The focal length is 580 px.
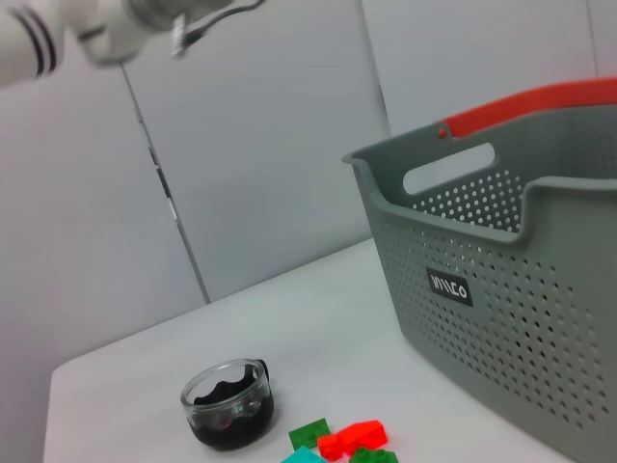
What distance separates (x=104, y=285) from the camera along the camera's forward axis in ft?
2.834

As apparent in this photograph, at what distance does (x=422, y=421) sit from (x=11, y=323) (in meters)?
0.624

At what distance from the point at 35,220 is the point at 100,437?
350mm

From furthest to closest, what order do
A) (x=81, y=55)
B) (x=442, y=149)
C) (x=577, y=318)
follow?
(x=81, y=55) → (x=442, y=149) → (x=577, y=318)

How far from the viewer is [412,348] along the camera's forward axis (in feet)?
1.935

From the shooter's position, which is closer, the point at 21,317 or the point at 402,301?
the point at 402,301

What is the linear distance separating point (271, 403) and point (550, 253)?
30.4 cm

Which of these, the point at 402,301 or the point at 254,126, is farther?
the point at 254,126

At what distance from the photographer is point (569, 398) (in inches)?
14.03

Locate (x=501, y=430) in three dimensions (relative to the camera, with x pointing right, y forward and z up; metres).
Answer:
(0.138, 0.436, -0.146)

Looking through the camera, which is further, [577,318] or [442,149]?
[442,149]

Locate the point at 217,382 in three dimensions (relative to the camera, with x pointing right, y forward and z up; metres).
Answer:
(-0.094, 0.565, -0.144)

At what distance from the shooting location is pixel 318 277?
87.8 centimetres

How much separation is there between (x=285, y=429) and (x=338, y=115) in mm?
549

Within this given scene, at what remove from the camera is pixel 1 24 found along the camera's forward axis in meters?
0.466

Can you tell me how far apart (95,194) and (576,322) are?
27.25 inches

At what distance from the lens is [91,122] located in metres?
0.817

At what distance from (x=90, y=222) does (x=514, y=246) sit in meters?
0.665

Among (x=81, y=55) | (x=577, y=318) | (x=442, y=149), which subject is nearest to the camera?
(x=577, y=318)

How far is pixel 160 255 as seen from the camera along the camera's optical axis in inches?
34.72

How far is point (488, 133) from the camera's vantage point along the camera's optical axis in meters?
0.628

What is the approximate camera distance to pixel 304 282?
2.866 ft

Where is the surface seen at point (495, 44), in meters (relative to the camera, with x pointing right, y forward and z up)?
(0.216, 0.704, 0.225)
